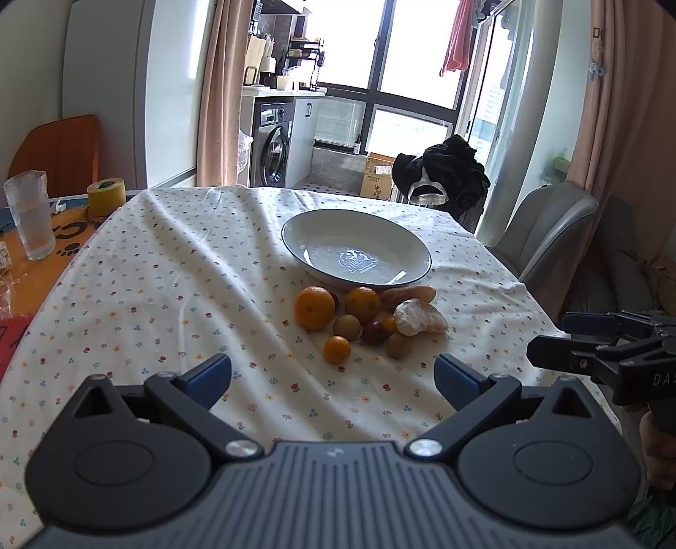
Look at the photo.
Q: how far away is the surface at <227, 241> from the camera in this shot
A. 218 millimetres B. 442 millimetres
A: B
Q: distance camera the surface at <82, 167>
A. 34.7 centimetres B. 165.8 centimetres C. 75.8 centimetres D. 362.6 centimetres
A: C
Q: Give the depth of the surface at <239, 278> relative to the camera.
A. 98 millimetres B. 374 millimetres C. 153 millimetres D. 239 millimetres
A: B
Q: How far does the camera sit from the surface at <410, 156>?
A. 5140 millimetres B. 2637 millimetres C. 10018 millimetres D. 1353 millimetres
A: D
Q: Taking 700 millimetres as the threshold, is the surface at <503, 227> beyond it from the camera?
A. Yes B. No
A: A
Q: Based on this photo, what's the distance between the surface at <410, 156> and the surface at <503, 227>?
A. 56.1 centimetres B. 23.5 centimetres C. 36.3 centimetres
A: A
